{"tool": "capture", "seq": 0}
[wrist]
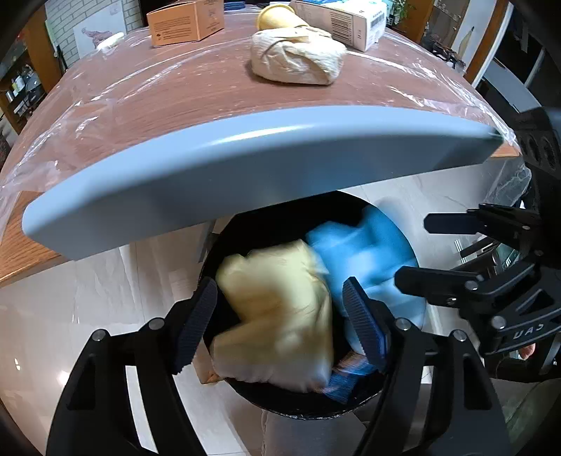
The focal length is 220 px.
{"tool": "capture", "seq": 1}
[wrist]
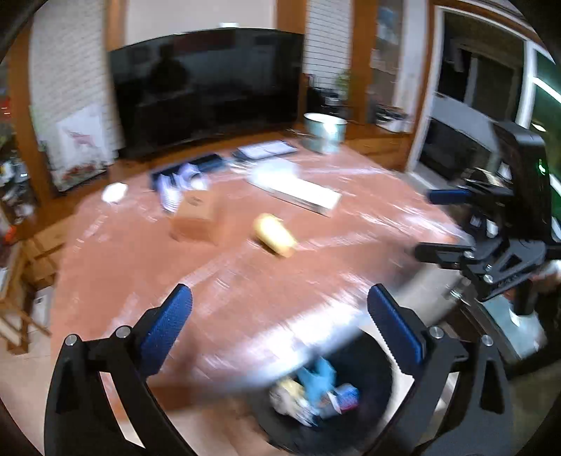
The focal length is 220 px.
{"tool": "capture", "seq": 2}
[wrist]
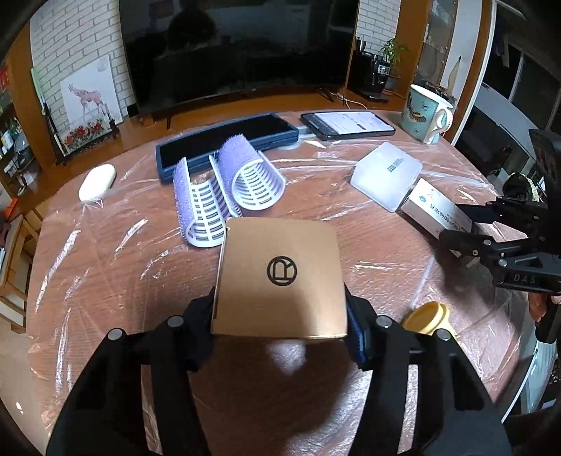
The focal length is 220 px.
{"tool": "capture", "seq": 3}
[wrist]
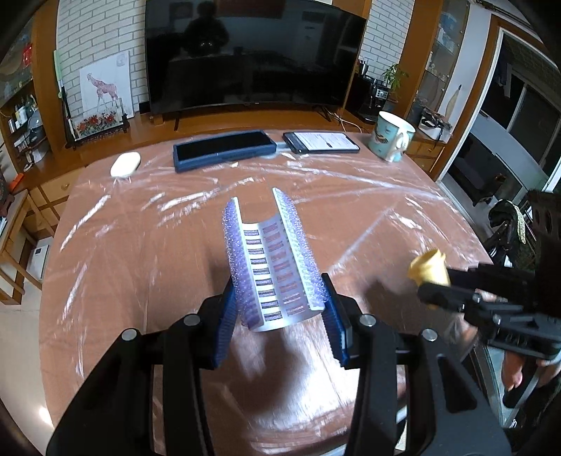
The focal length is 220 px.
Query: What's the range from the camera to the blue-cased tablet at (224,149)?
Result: Approximately 29.3 cm.
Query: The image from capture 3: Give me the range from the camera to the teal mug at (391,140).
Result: Approximately 34.9 cm.
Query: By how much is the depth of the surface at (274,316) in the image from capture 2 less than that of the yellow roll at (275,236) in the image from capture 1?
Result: 17.2 cm.
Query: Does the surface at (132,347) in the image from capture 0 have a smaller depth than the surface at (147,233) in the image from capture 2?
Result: Yes.
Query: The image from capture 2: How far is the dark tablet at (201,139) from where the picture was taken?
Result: Approximately 21.0 cm.
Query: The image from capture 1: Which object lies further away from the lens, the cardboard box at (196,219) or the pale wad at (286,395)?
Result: The pale wad.
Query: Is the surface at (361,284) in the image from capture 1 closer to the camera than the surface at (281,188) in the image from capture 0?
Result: No.
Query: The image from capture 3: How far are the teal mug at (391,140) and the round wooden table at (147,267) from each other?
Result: Approximately 43.8 cm.
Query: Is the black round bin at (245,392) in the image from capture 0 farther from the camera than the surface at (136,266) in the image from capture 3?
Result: No.
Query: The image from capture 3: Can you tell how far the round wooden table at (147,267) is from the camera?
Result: Approximately 18.5 cm.
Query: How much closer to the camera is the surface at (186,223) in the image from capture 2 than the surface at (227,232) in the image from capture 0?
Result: 6.6 cm.
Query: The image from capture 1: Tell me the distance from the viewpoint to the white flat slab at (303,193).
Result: Approximately 33.3 cm.
